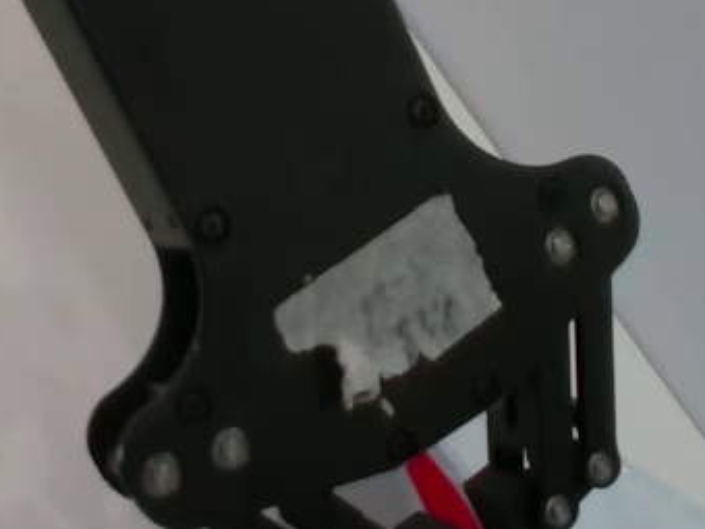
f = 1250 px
pixel (515, 121) observed depth = 0.527 meters
pixel (658, 422) observed depth = 0.467 meters
pixel (73, 471) observed depth = 0.305 meters
pixel (637, 34) observed depth = 0.477 meters
pixel (625, 140) observed depth = 0.486 meters
